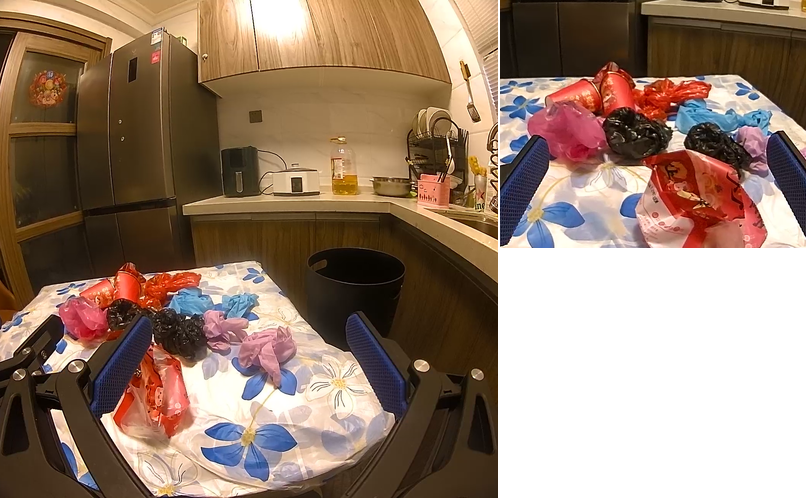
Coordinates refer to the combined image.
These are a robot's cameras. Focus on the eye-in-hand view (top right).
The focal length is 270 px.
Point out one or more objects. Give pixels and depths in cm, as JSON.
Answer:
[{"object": "red-and-white printed plastic bag", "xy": [700, 214], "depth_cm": 22.5}, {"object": "red bag", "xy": [674, 93], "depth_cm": 47.2}, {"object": "kitchen counter", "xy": [792, 14], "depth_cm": 87.2}, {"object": "pink bag", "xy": [571, 130], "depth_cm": 33.8}, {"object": "blue-flowered cloth", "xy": [555, 227], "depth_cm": 25.9}]

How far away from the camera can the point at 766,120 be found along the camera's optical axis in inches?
17.11

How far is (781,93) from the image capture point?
1037mm

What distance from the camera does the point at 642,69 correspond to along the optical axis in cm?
118.4

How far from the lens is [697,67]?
111.0 cm

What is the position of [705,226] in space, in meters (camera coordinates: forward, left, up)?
(0.225, -0.045, -0.094)

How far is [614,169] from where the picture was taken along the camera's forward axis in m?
0.357

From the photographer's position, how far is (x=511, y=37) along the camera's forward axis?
1.287 m

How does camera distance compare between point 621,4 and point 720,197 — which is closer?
point 720,197

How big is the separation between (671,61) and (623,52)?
0.716 feet

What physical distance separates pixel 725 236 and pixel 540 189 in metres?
0.214

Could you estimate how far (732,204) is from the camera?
24.5 cm

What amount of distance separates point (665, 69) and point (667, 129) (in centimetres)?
78.8

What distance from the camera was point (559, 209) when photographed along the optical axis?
28.0 centimetres

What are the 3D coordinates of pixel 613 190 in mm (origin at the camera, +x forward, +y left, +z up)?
(321, 48, -84)

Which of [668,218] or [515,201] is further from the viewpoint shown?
[668,218]

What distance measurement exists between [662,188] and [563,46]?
106.3 centimetres

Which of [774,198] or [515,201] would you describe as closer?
[515,201]
